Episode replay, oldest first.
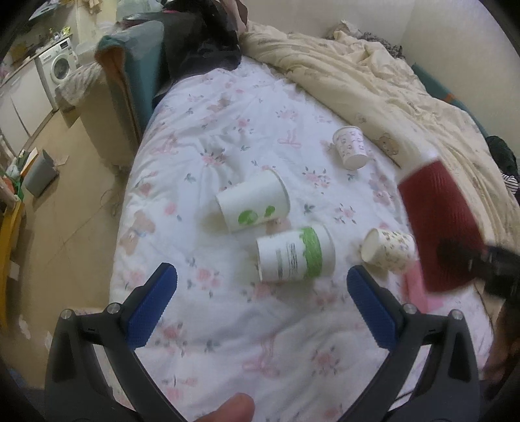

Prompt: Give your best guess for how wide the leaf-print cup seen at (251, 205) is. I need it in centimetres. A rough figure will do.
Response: Around 6 centimetres

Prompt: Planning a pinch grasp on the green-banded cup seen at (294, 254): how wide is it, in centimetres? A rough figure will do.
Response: Around 6 centimetres

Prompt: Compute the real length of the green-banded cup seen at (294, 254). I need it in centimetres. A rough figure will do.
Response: Around 9 centimetres

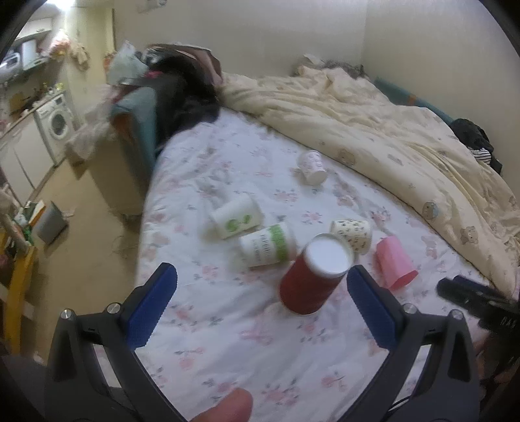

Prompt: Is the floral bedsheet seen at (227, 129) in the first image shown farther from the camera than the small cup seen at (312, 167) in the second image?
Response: No

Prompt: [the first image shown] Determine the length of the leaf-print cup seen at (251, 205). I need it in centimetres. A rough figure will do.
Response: Around 8 centimetres

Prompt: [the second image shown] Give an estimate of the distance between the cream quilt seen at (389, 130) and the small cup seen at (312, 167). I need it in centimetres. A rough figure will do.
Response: Around 53 centimetres

